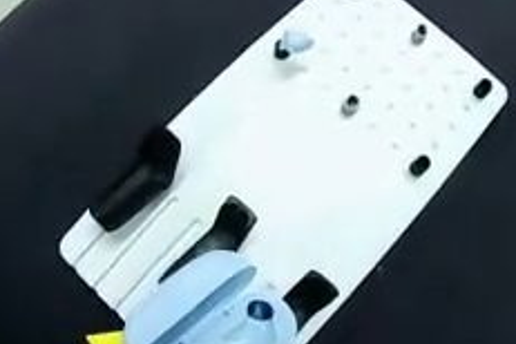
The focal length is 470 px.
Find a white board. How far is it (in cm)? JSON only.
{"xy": [322, 175], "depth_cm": 29.7}
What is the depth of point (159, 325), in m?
0.13
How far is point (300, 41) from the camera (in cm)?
27.9
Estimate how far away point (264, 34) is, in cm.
31.0
